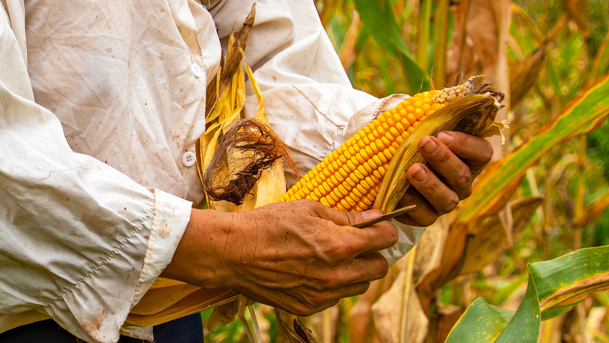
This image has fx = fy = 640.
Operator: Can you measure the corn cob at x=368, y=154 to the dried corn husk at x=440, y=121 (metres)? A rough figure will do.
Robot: ~0.05 metres
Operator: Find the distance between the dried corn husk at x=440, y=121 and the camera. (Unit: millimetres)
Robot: ~441 millimetres
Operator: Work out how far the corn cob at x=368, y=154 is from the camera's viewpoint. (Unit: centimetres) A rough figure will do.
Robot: ~45 centimetres
